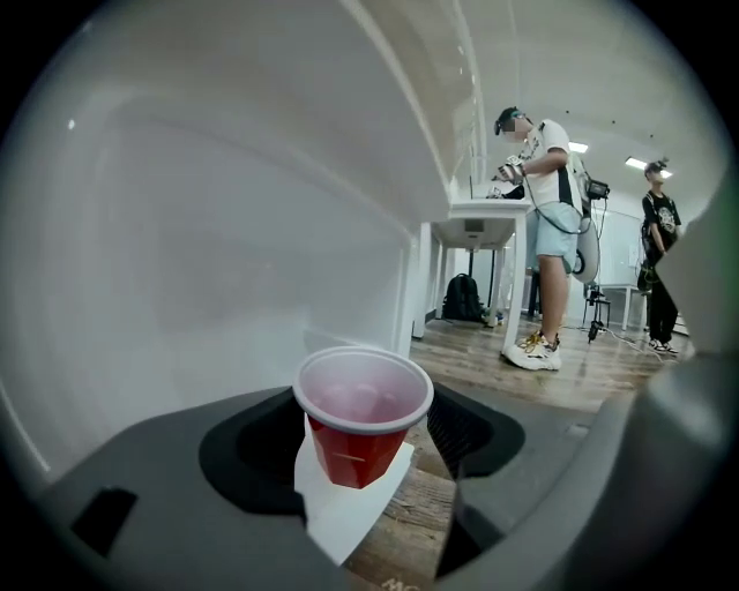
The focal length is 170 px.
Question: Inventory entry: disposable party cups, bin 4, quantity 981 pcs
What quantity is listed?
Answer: 981 pcs

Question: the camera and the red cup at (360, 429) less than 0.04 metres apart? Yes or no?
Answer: No

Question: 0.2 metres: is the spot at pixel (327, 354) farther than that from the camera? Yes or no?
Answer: No

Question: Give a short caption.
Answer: Red cup at a gripper

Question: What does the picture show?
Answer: A fisheye view from a gripper holding or sitting around a red plastic cup with a white inside, with two people standing in a bright room with a wood-look floor behind it.

